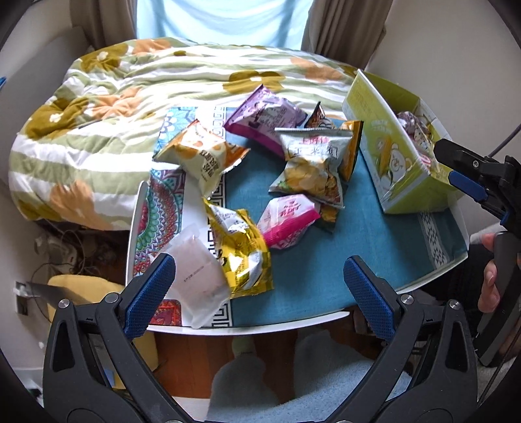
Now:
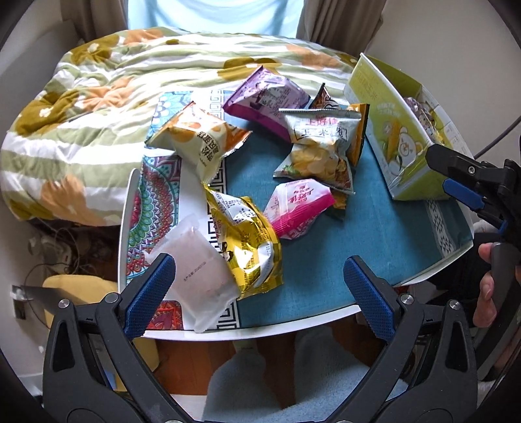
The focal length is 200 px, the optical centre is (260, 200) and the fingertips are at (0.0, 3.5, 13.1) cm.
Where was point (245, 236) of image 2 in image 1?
[238, 245]
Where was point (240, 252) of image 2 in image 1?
[233, 258]
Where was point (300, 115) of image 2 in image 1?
[294, 134]
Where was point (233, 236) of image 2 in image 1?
[228, 244]
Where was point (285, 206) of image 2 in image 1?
[275, 219]
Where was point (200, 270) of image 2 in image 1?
[199, 273]
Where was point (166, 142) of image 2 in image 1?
[172, 157]
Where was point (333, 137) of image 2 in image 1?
[323, 156]
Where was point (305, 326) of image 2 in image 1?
[292, 328]
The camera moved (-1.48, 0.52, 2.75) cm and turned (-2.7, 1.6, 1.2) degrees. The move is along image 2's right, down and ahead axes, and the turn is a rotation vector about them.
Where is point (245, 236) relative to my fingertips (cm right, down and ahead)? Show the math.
In image 1: (238, 245)
Lens distortion: small
Without the rotation = (238, 245) rotated by (2.7, -1.6, -1.2) degrees = (233, 236)
Shift in x = 233 - 245 = -12 px
Pixels from centre = 233 - 260 = -27 px
Depth = (focal length * move right - pixels from centre * move ahead) / shift = (200 * (-1.48) - (-27) * 2.75) / (-12) = (-296 - (-74.25)) / (-12) = -221.75 / (-12) = 18.5 cm
Right of the camera = (x - centre x) * depth / focal length = (245 - 260) * 18.5 / 200 = -1.4 cm
Down from the camera = (y - centre y) * depth / focal length = (236 - 200) * 18.5 / 200 = 3.3 cm
Offset = (right, down, depth) - fingertips = (-1.4, 3.3, 18.5) - (0.0, 3.5, 13.1) = (-1.4, -0.2, 5.4) cm
Would the fingertips close on that exact spot? no
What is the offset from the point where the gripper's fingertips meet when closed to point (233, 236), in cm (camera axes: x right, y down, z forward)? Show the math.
In image 1: (228, 244)
Lens distortion: small
Without the rotation = (228, 244) rotated by (2.7, -1.6, -1.2) degrees = (223, 235)
Shift in x = 223 - 233 = -10 px
Pixels from centre = 223 - 260 = -37 px
Depth = (focal length * move right - pixels from centre * move ahead) / shift = (200 * (-1.48) - (-37) * 2.75) / (-10) = (-296 - (-101.75)) / (-10) = -194.25 / (-10) = 19.4 cm
Right of the camera = (x - centre x) * depth / focal length = (233 - 260) * 19.4 / 200 = -2.6 cm
Down from the camera = (y - centre y) * depth / focal length = (236 - 200) * 19.4 / 200 = 3.5 cm
Offset = (right, down, depth) - fingertips = (-2.6, 3.5, 19.4) - (0.0, 3.5, 13.1) = (-2.6, 0.0, 6.3) cm
Would the fingertips close on that exact spot? no
